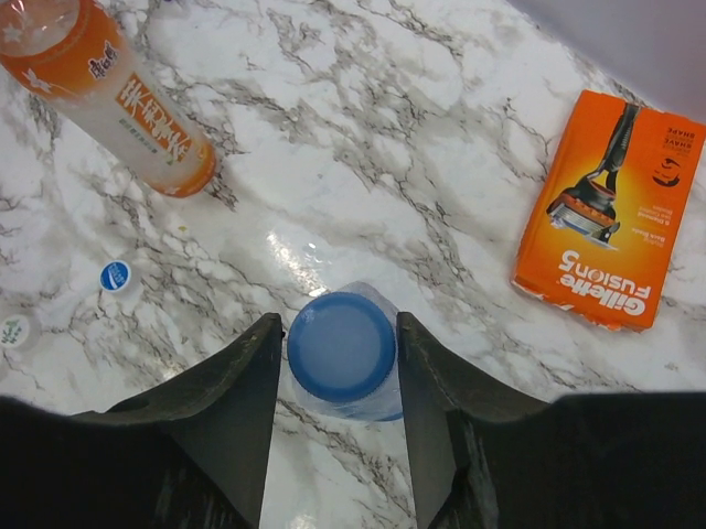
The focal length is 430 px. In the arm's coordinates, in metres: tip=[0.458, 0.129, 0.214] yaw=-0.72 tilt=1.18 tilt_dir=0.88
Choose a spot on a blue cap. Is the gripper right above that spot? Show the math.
Blue cap: at (342, 336)
Going straight down, the gripper lands at: (338, 324)
Error right in the picture: about 0.004 m
Error up in the picture: about -0.008 m
Picture right, in the arm's axes = (cos(yaw), sin(yaw)) = (cos(-0.72), sin(-0.72)) = (0.752, -0.659)
Picture up, in the arm's axes = (-sin(yaw), cos(yaw)) = (0.659, 0.752)
Move = error right * picture right + error up * picture up = 0.004 * (0.752, -0.659) + (-0.008) * (0.659, 0.752) = (-0.002, -0.009) m
New position = tip + move = (0.458, 0.129) + (-0.002, -0.009) = (0.456, 0.120) m
Length of the move = sqrt((-0.002)^2 + (-0.009)^2) = 0.009 m
Lined up (within 0.02 m)? 0.009 < 0.02, so yes
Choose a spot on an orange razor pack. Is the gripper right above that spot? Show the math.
Orange razor pack: at (597, 245)
Going straight down, the gripper lands at: (338, 324)
Error right in the picture: about 0.175 m
Error up in the picture: about 0.084 m
Picture right, in the arm's axes = (cos(yaw), sin(yaw)) = (cos(-0.72), sin(-0.72)) = (0.752, -0.659)
Picture up, in the arm's axes = (-sin(yaw), cos(yaw)) = (0.659, 0.752)
Move = error right * picture right + error up * picture up = 0.175 * (0.752, -0.659) + 0.084 * (0.659, 0.752) = (0.187, -0.052) m
New position = tip + move = (0.458, 0.129) + (0.187, -0.052) = (0.645, 0.077) m
Length of the move = sqrt(0.187^2 + (-0.052)^2) = 0.194 m
Lined up (within 0.02 m)? 0.194 >= 0.02, so no
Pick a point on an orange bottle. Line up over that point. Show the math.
Orange bottle: at (64, 49)
Going straight down, the gripper lands at: (338, 324)
Error right in the picture: about -0.147 m
Error up in the picture: about 0.153 m
Picture right, in the arm's axes = (cos(yaw), sin(yaw)) = (cos(-0.72), sin(-0.72)) = (0.752, -0.659)
Picture up, in the arm's axes = (-sin(yaw), cos(yaw)) = (0.659, 0.752)
Move = error right * picture right + error up * picture up = -0.147 * (0.752, -0.659) + 0.153 * (0.659, 0.752) = (-0.010, 0.212) m
New position = tip + move = (0.458, 0.129) + (-0.010, 0.212) = (0.448, 0.341) m
Length of the move = sqrt((-0.010)^2 + 0.212^2) = 0.212 m
Already lined up (within 0.02 m)? 0.212 >= 0.02, so no
